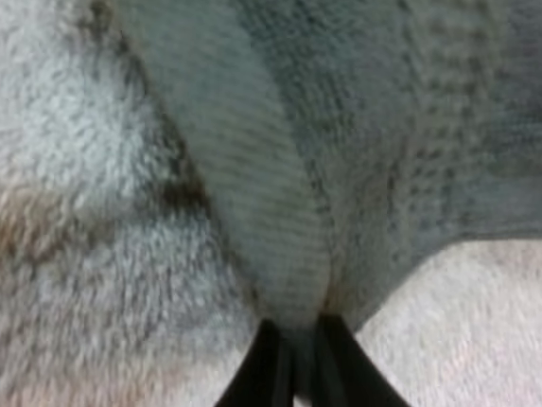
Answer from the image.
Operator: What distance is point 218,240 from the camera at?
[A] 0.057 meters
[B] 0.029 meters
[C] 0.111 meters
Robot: C
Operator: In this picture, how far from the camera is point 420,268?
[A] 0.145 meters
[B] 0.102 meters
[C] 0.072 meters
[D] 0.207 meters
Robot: A
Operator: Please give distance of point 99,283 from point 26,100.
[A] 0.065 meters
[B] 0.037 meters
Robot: B
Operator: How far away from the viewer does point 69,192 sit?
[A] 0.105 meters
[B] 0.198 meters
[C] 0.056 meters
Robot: A
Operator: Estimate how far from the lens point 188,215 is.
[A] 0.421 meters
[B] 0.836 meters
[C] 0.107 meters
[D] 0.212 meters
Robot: C
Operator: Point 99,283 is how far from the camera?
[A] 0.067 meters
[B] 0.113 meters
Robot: B
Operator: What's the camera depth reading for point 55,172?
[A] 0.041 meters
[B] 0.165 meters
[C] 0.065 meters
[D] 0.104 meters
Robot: D
